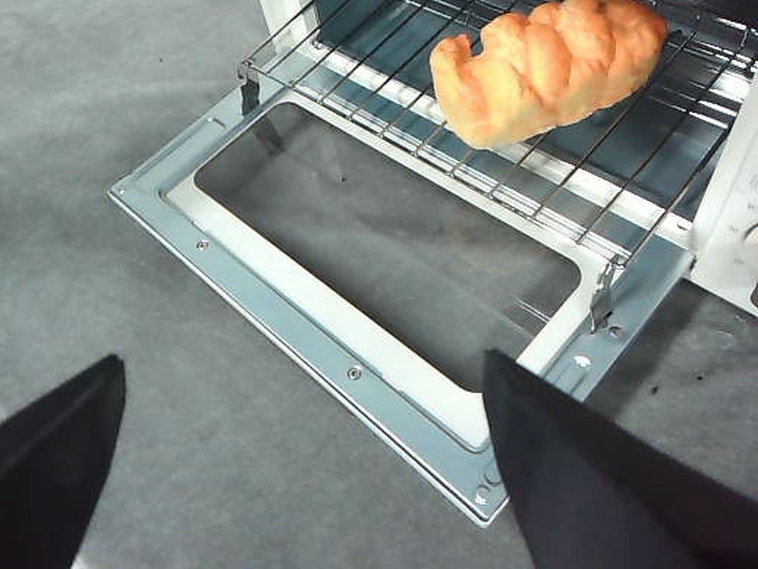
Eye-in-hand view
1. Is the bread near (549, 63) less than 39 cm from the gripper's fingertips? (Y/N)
Y.
